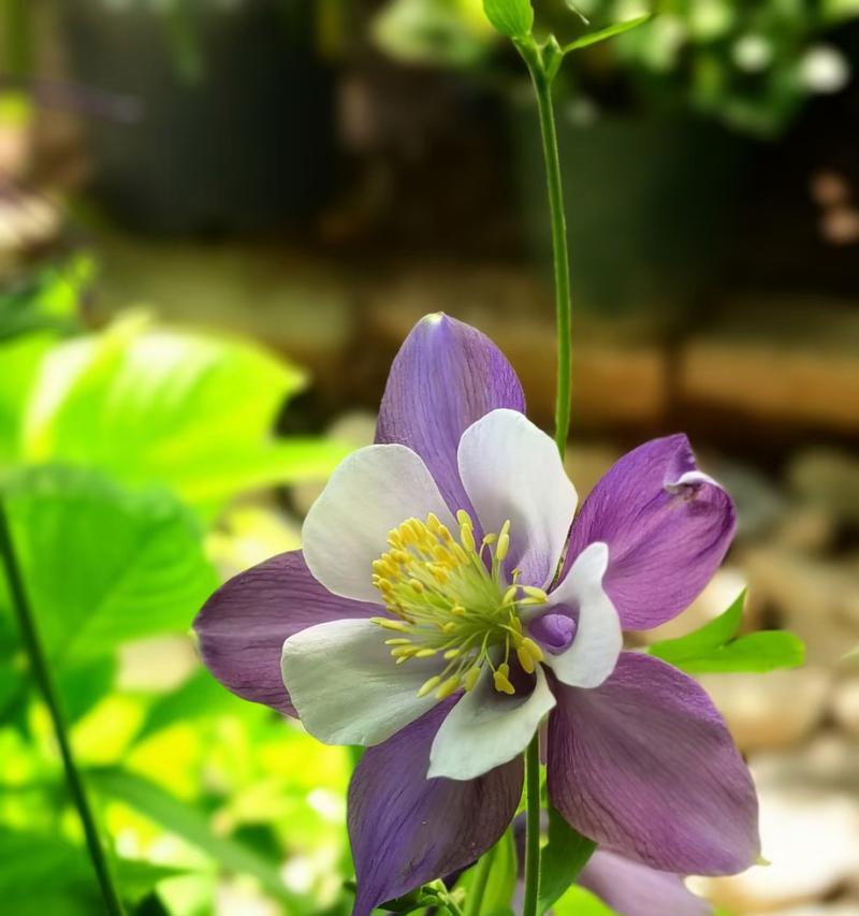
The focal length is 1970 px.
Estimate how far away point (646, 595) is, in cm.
22.8
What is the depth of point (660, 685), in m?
0.227
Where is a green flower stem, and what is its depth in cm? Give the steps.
Position in the image: (558, 218)
Endpoints: (546, 47), (562, 456)
Apparent size = √((562 - 546)² + (456 - 47)²) = 409 px
Real size ≈ 4.7 cm
Depth = focal length · real size / apparent size = 1970 · 4.7 / 409 = 22.6 cm
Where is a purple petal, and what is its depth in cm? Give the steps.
Position in the image: (653, 770)
Endpoints: (556, 682), (745, 867)
Apparent size = √((745 - 556)² + (867 - 682)²) = 264 px
Real size ≈ 3.0 cm
Depth = focal length · real size / apparent size = 1970 · 3.0 / 264 = 22.4 cm
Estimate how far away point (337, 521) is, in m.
0.234
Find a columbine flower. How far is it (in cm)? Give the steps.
Position in the image: (492, 633)
Endpoints: (350, 456), (689, 873)
Apparent size = √((689 - 350)² + (873 - 456)²) = 537 px
Real size ≈ 6.3 cm
Depth = focal length · real size / apparent size = 1970 · 6.3 / 537 = 23.1 cm
